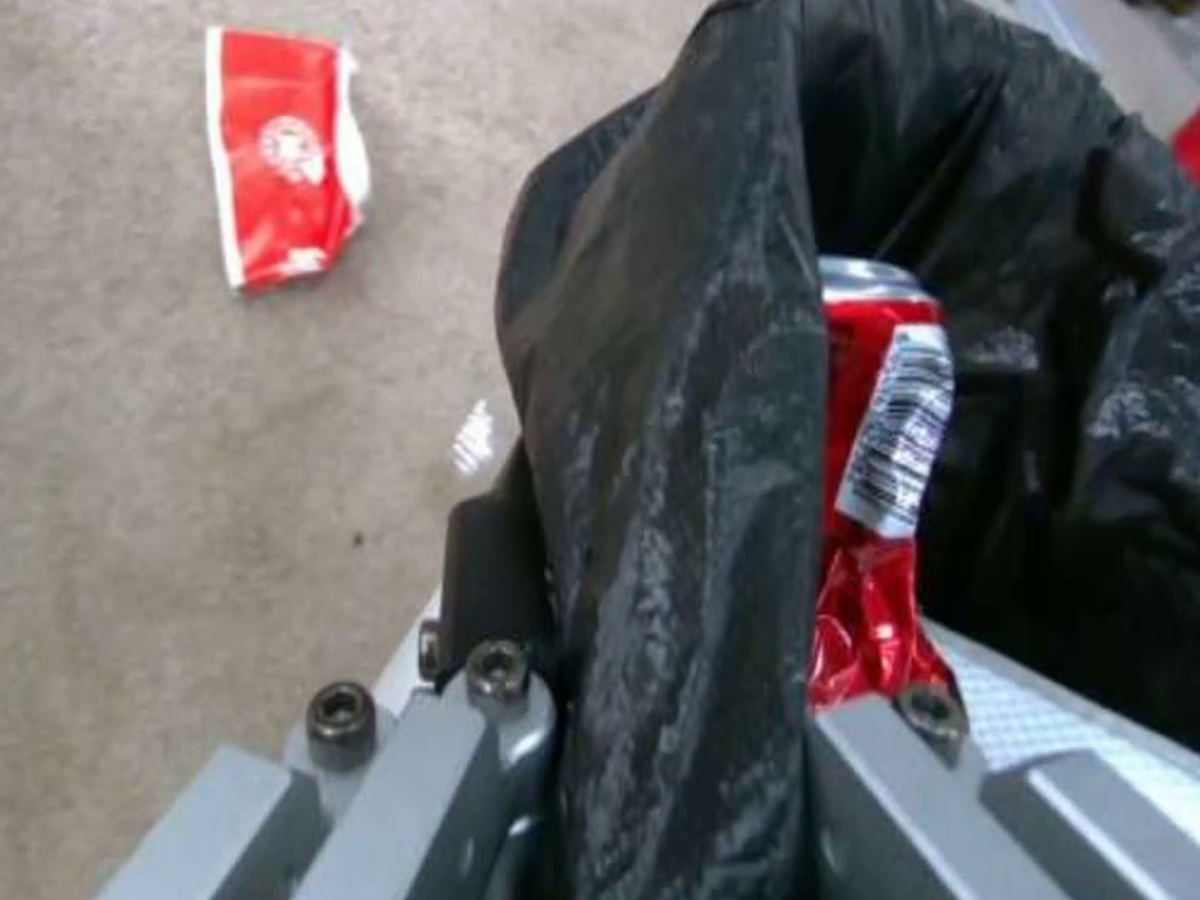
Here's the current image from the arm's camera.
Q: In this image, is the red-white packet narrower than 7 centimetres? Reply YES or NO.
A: NO.
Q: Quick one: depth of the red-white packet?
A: 51.2 centimetres, roughly.
